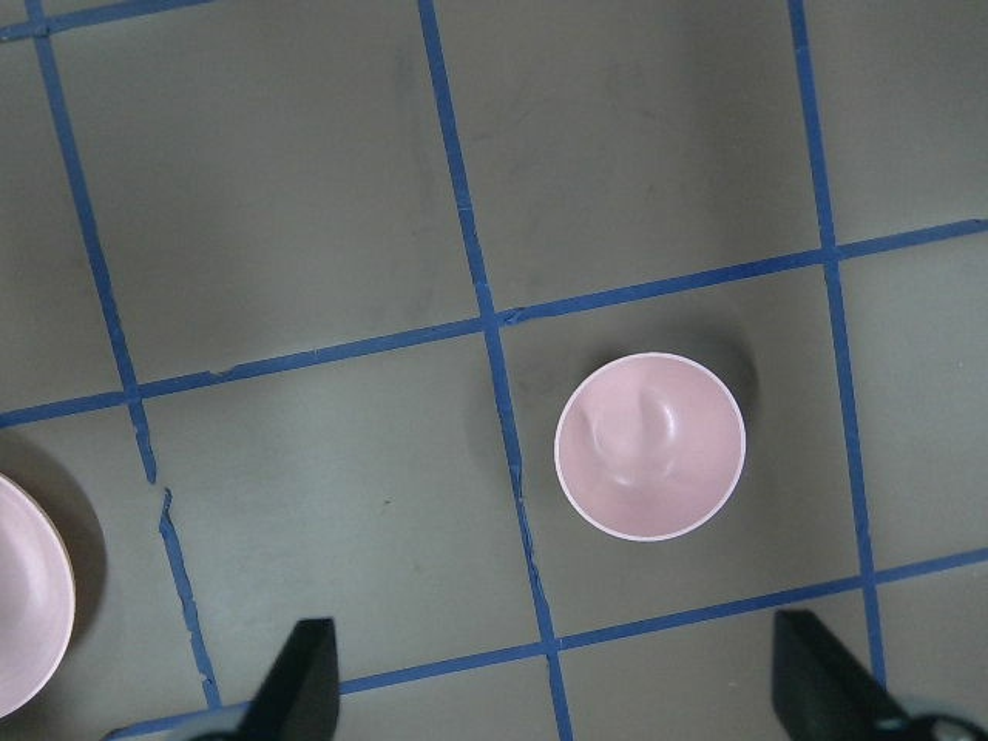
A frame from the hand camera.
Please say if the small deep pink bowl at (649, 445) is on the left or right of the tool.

right

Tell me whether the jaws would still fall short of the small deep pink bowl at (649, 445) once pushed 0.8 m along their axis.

no

